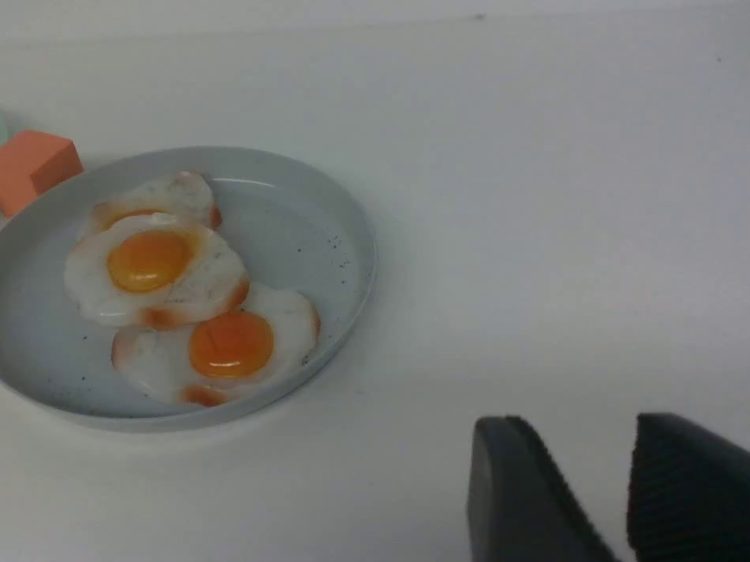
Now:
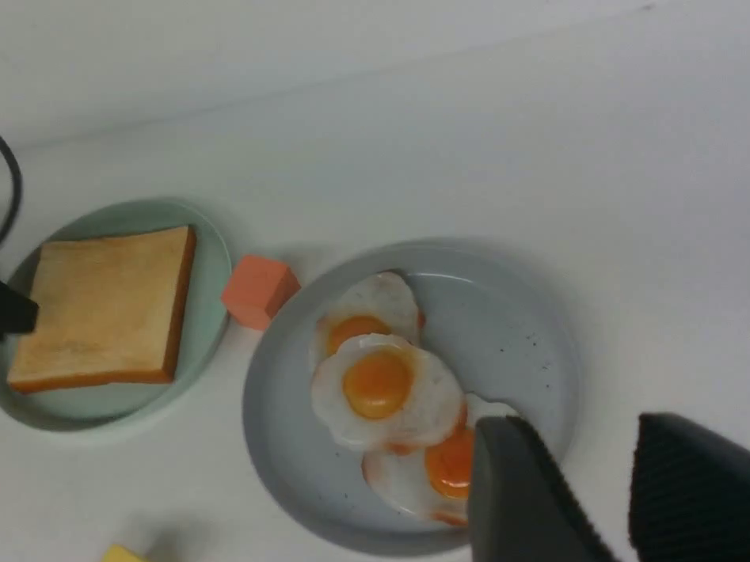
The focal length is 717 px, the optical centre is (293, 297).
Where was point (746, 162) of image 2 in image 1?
[559, 123]
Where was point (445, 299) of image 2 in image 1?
[247, 203]
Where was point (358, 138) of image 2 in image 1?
[186, 80]
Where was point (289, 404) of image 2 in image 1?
[38, 285]
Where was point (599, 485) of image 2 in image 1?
[387, 374]
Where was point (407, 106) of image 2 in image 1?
[242, 61]
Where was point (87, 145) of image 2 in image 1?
out of view
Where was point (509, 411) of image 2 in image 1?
[297, 297]
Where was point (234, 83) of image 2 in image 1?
[65, 20]
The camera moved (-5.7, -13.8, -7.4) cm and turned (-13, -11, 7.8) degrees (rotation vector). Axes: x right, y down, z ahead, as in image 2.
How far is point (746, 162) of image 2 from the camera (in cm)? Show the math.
In image 1: (559, 123)
Lens distortion: small
Without the rotation = (559, 123) rotated by (13, 11, -7.8) degrees = (722, -145)
Disparity in y = -145 - 162 = -307 px
Pixels from centre = -145 - 297 = -442 px
Depth = (focal length * move down - pixels from centre * move ahead) / disparity = (717 * (-13.8) - (-442) * (-7.4)) / (-307) = (-9894.6 - 3270.8) / (-307) = -13165.4 / (-307) = 42.9 cm
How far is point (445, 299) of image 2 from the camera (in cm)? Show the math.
In image 1: (247, 203)
Lens distortion: small
Without the rotation = (247, 203) rotated by (13, 11, -7.8) degrees = (362, 27)
Disparity in y = 27 - 299 = -272 px
Pixels from centre = 27 - 297 = -270 px
Depth = (focal length * move down - pixels from centre * move ahead) / disparity = (717 * (-13.8) - (-270) * (-7.4)) / (-272) = (-9894.6 - 1998) / (-272) = -11892.6 / (-272) = 43.7 cm
